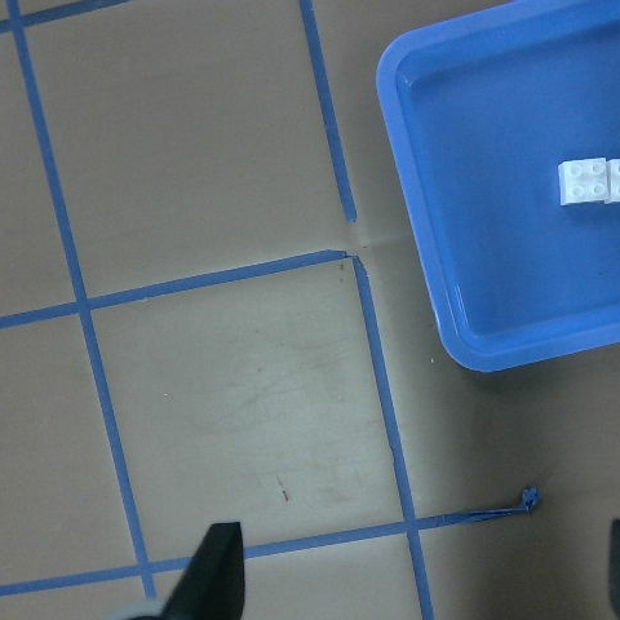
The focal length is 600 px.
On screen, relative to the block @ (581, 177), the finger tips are lower.
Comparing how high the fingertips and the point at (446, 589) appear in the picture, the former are higher.
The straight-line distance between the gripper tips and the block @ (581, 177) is 14.6 in.
